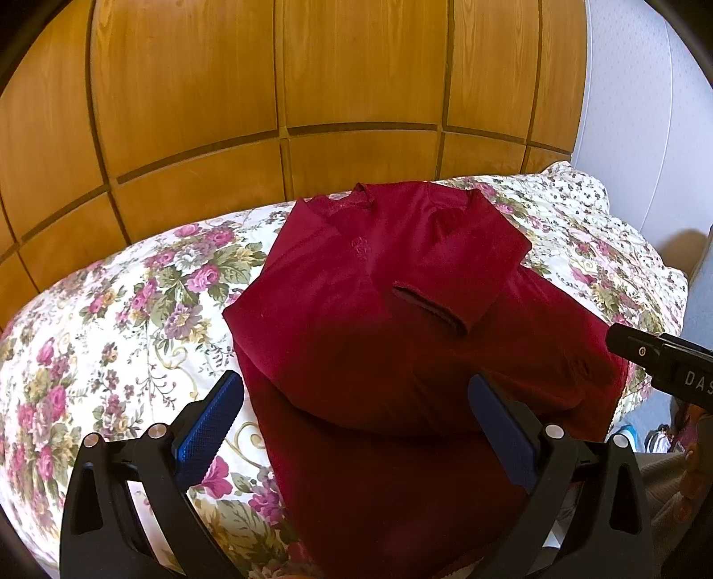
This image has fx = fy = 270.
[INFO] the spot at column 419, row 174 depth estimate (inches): 26
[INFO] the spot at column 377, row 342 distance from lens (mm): 242
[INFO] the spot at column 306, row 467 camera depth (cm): 17
